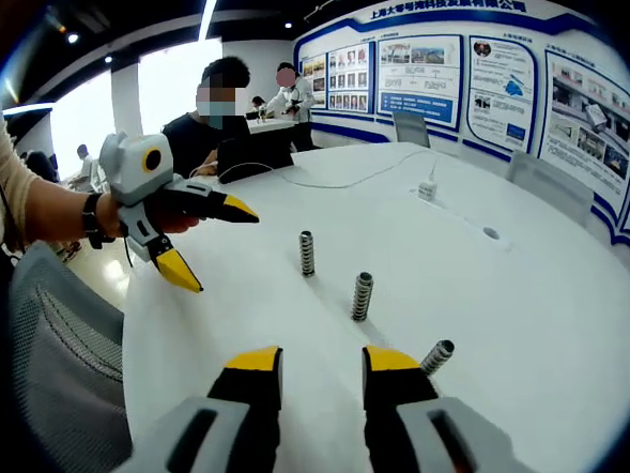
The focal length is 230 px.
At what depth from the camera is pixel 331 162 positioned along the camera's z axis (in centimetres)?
68.6

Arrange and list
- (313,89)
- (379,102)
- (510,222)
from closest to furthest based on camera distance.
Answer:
(510,222) → (379,102) → (313,89)

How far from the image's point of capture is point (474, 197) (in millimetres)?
475

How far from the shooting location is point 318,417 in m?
0.13

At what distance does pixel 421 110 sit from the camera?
6.450 feet

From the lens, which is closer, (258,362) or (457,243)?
(258,362)

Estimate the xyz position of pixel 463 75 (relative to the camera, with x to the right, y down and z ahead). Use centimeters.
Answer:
(136.4, -152.7, 134.8)

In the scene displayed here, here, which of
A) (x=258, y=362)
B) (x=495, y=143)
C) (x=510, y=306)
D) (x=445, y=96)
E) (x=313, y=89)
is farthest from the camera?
(x=313, y=89)

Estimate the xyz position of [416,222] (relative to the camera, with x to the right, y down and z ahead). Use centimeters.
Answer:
(18.0, -2.6, 37.0)

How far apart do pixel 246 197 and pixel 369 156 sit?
47.2 cm

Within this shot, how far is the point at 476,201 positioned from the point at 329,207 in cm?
37.8

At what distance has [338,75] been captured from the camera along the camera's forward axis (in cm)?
286.3

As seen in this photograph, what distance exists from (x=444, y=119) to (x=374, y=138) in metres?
1.12

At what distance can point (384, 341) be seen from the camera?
0.619 feet

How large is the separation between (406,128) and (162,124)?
4187 mm

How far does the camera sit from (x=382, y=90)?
7.572 feet

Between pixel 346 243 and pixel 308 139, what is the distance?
2393mm

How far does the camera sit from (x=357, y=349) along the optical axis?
0.18m

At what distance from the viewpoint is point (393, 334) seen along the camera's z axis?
19.5cm

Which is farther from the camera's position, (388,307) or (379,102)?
(379,102)

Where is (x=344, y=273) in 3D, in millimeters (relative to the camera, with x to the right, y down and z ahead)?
(36, 45, 271)

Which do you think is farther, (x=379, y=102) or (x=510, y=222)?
(x=379, y=102)

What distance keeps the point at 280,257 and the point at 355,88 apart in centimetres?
326.6
